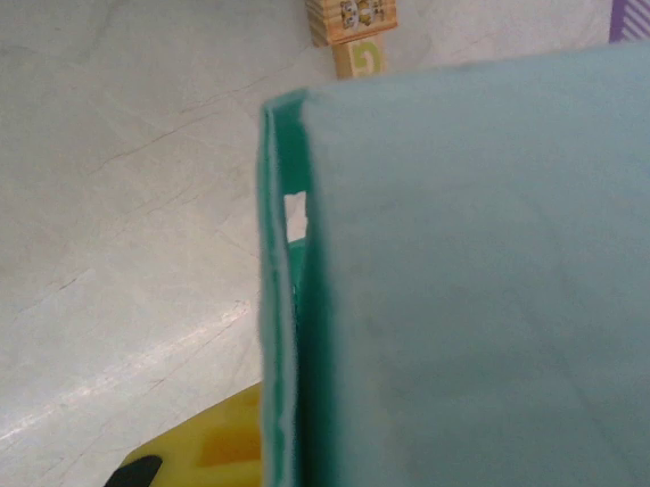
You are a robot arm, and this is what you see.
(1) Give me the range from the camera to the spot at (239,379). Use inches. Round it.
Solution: 11 inches
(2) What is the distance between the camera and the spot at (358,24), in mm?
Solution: 264 millimetres
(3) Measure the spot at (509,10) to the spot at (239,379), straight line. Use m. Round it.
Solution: 0.37 metres
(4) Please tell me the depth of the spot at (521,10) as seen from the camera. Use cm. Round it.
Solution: 39 centimetres
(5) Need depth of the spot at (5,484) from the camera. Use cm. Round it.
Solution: 21 centimetres
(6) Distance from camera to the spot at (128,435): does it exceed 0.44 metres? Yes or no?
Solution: no
